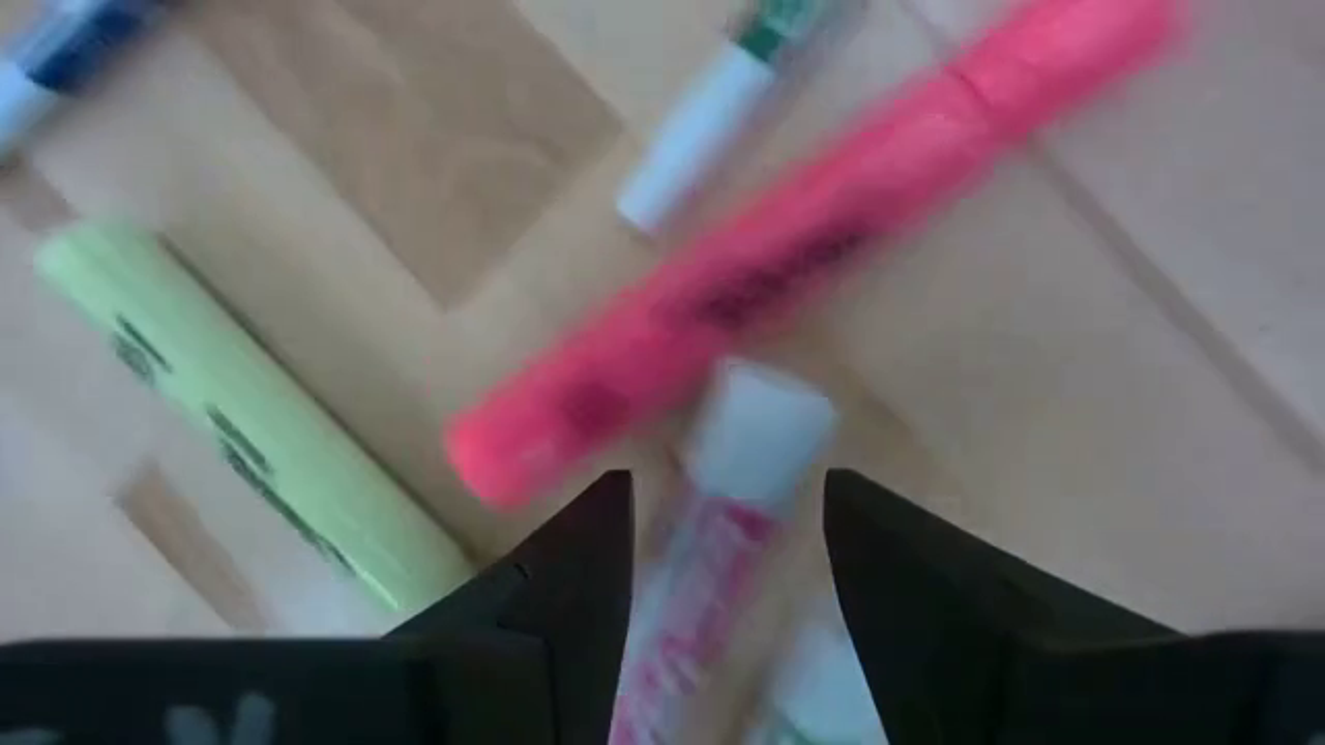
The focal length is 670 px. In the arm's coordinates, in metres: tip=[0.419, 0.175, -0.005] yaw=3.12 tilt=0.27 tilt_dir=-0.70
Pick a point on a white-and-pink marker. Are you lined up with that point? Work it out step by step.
White-and-pink marker: pixel (715, 528)
Going straight down, the gripper lands at: (728, 489)
Gap right in the image ≈ -0.001 m
Gap up in the image ≈ -0.003 m
Image right, in the arm's axes = (cos(yaw), sin(yaw)) = (cos(3.12), sin(3.12)) = (-1.000, 0.022)
Image up, in the arm's axes = (-sin(yaw), cos(yaw)) = (-0.022, -1.000)
Move = gap right · image right + gap up · image up = -0.001 · (-1.000, 0.022) + (-0.003) · (-0.022, -1.000) = (0.001, 0.003) m
Target = tip + move = (0.419, 0.175) + (0.001, 0.003) = (0.420, 0.178) m
Distance to move = √(0.001² + 0.003²) = 0.003 m
Lined up (within 0.02 m)? 0.003 < 0.02, so yes
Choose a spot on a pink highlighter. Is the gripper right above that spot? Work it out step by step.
Pink highlighter: pixel (806, 239)
Going straight down, the gripper lands at: (728, 489)
Gap right in the image ≈ 0.010 m
Gap up in the image ≈ 0.039 m
Image right, in the arm's axes = (cos(yaw), sin(yaw)) = (cos(3.12), sin(3.12)) = (-1.000, 0.022)
Image up, in the arm's axes = (-sin(yaw), cos(yaw)) = (-0.022, -1.000)
Move = gap right · image right + gap up · image up = 0.010 · (-1.000, 0.022) + 0.039 · (-0.022, -1.000) = (-0.011, -0.039) m
Target = tip + move = (0.419, 0.175) + (-0.011, -0.039) = (0.408, 0.136) m
Distance to move = √((-0.011)² + (-0.039)²) = 0.041 m
Lined up (within 0.02 m)? 0.041 ≥ 0.02, so no
